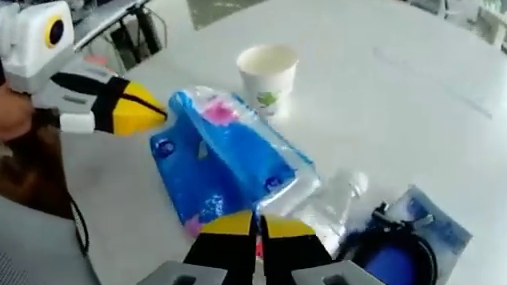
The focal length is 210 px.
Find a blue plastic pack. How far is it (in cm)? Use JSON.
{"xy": [226, 159], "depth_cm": 14.4}
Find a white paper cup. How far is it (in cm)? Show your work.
Location: (267, 78)
Opposite edges: (244, 86), (295, 71)
Size in the image = √((295 - 244)² + (86 - 71)²) = 53 px
True size ≈ 6.0 cm
Depth = focal length · true size / size in the image = 210 · 6.0 / 53 = 23.8 cm
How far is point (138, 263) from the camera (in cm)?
16.2
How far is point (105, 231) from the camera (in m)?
0.186
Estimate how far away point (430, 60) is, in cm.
34.6
